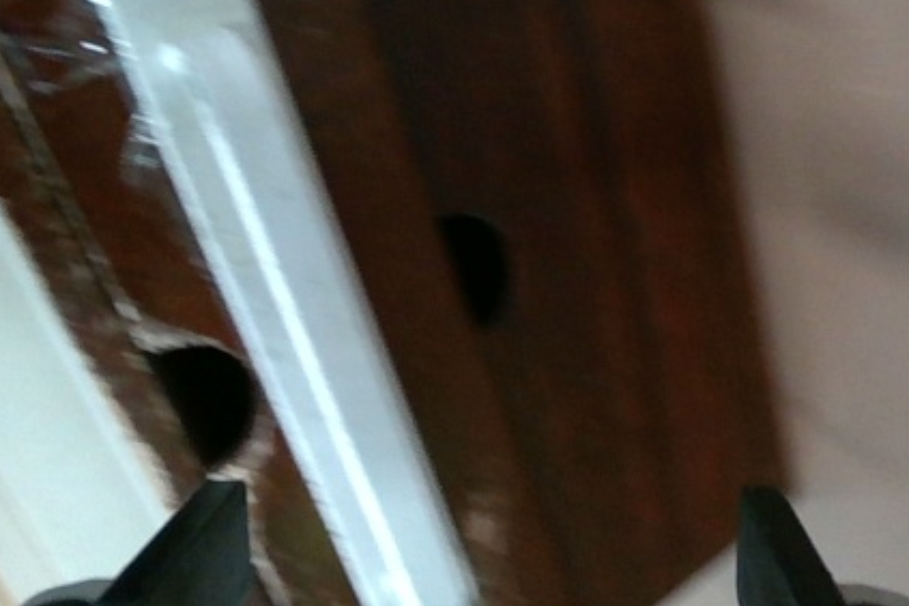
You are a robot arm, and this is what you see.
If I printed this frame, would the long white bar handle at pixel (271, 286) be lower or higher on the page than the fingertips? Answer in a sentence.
In the frame, the long white bar handle at pixel (271, 286) appears higher than the fingertips.
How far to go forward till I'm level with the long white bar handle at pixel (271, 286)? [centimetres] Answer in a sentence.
Projected onto the approach axis, the distance from the fingertips to the long white bar handle at pixel (271, 286) comes to 4.9cm.
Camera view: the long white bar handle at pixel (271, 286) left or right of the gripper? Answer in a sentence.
To center on the long white bar handle at pixel (271, 286), the arm must translate left.
